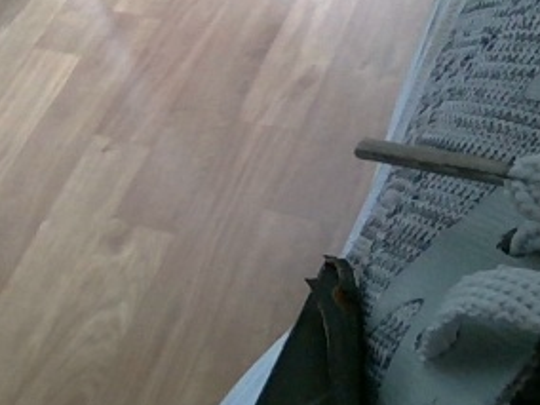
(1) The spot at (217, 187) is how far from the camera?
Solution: 969 mm
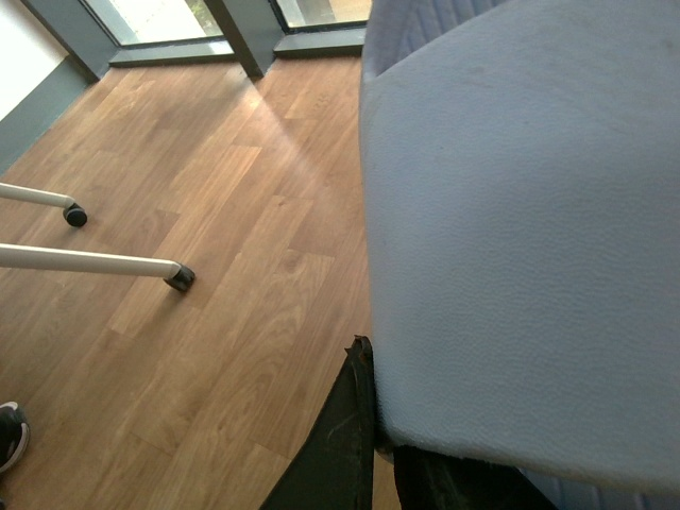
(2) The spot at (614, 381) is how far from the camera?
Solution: 58 mm
